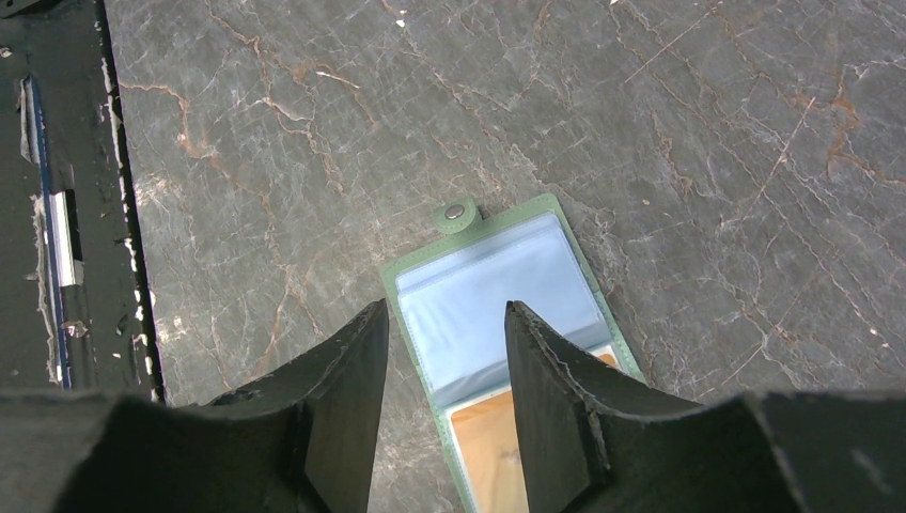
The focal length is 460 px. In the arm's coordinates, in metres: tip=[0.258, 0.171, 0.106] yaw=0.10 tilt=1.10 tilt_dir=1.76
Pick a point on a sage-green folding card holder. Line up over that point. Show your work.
Sage-green folding card holder: pixel (504, 257)
Spot straight below the gripper: (479, 325)
Gap right in the image ≈ 0.013 m
Gap up in the image ≈ 0.034 m
Image right, in the arm's axes = (cos(yaw), sin(yaw)) = (cos(0.10), sin(0.10)) = (0.995, 0.100)
Image up, in the arm's axes = (-sin(yaw), cos(yaw)) = (-0.100, 0.995)
Move = gap right * image right + gap up * image up = 0.013 * (0.995, 0.100) + 0.034 * (-0.100, 0.995) = (0.010, 0.035) m
Target = tip + move = (0.258, 0.171) + (0.010, 0.035) = (0.268, 0.206) m
Distance to move = sqrt(0.010^2 + 0.035^2) = 0.036 m
Lined up to begin with (within 0.02 m)? 0.036 >= 0.02, so no
